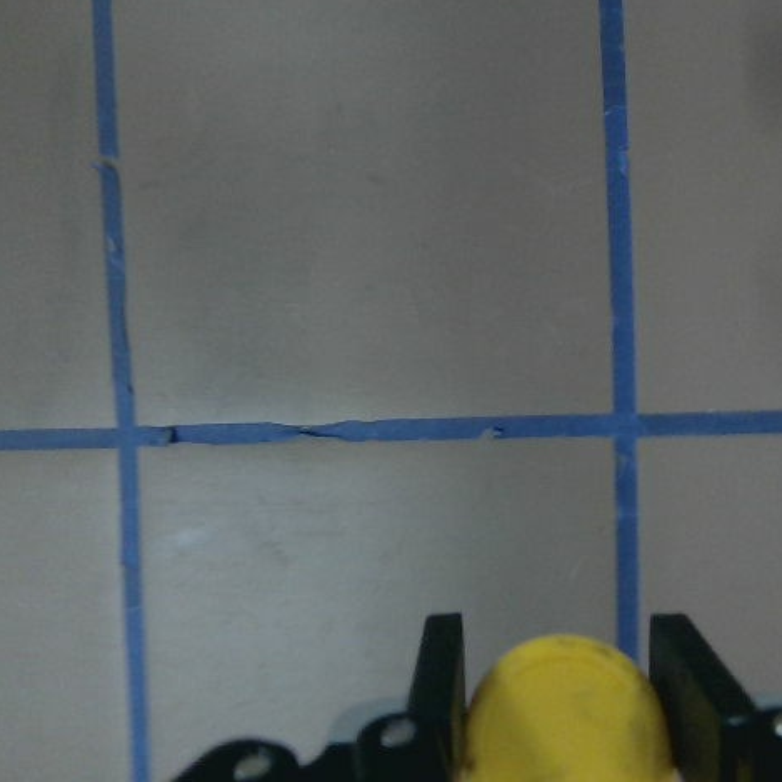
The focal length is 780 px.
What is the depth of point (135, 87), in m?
0.364
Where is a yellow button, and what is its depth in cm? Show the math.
Position in the image: (562, 711)
Opposite edges: (471, 708), (661, 708)
Span in pixels = 661 - 471 = 190 px
True span ~ 3.5 cm
Depth = focal length * true span / span in pixels = 780 * 3.5 / 190 = 14.4 cm
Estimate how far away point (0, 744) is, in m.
0.397
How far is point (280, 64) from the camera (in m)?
0.354
